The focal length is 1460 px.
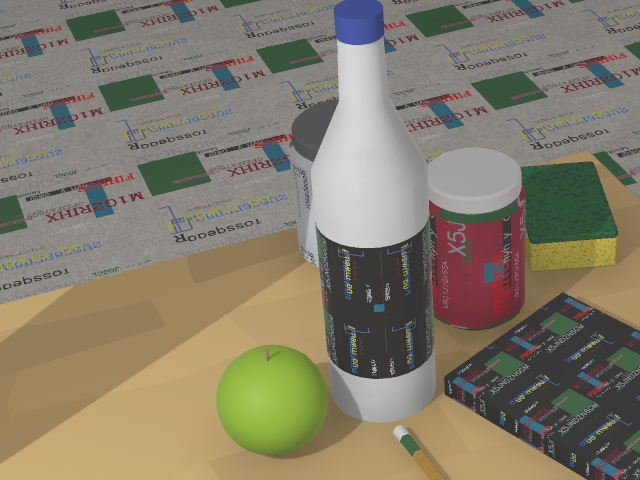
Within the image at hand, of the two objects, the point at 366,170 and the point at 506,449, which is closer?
the point at 366,170

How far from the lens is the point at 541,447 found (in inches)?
38.90

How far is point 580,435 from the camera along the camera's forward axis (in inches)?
38.46

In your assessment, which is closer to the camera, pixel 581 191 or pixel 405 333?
pixel 405 333

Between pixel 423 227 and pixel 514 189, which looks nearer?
pixel 423 227

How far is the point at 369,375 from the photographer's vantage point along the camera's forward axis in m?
1.00

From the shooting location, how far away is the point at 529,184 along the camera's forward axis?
1201mm

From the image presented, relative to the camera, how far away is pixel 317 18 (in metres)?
3.06

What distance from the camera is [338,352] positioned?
1008 millimetres

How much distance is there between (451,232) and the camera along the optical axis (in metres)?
1.05

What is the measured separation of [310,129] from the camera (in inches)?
44.66

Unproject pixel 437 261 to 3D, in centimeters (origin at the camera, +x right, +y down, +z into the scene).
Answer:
(8.6, 1.6, 107.5)

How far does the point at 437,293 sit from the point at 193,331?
0.19 m

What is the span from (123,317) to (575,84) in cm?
175.5

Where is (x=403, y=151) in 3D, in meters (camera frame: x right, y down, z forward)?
(0.053, -0.056, 0.925)

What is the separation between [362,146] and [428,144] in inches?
67.27

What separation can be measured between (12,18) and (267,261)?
212.6 cm

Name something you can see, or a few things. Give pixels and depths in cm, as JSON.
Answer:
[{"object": "sponge", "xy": [567, 218], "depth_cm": 115.6}]
